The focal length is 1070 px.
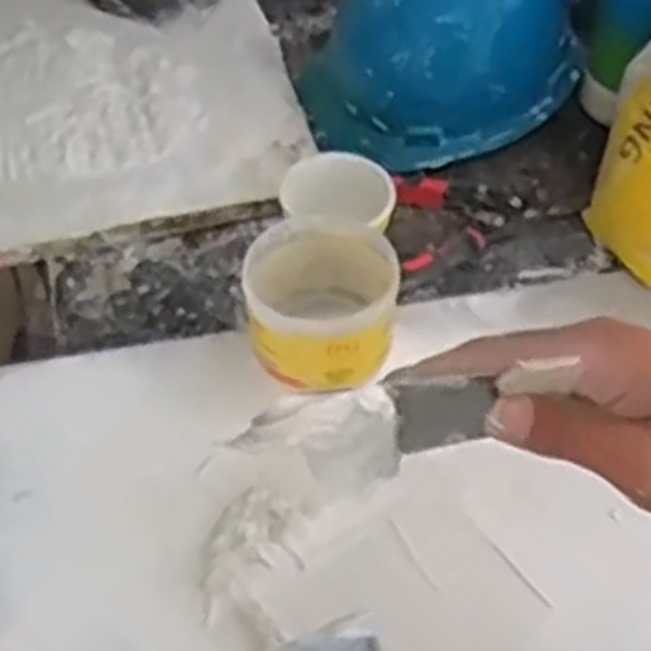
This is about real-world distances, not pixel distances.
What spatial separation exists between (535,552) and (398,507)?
0.333ft

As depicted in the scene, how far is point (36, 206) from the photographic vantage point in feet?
3.117

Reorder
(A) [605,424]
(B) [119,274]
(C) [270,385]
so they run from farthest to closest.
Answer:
(B) [119,274] > (C) [270,385] > (A) [605,424]

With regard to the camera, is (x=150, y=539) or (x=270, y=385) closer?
(x=150, y=539)

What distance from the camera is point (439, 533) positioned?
74.9 cm

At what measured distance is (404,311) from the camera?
88.3 cm

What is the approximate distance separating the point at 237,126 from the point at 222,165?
5.2 cm

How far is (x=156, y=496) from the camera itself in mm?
788

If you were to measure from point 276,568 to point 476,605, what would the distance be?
0.138 meters

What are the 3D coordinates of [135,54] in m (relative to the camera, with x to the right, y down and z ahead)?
(-0.186, -0.265, 1.085)

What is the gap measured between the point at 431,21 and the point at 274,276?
0.273 metres

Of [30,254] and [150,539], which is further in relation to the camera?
[30,254]

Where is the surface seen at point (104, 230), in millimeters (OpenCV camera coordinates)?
(-191, -81, 946)

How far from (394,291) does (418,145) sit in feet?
0.698

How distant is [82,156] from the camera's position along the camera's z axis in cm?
98.3

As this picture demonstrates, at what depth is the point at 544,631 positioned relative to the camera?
0.699 meters

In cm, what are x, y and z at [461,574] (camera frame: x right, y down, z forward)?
(9.4, 17.3, 72.9)

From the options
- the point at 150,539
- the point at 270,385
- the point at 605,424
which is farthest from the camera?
the point at 270,385

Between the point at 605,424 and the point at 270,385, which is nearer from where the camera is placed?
the point at 605,424

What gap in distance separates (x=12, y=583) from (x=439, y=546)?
0.966ft

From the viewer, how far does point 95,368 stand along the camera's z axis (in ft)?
2.836

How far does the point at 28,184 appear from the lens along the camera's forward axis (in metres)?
0.964

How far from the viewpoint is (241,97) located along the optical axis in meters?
1.034
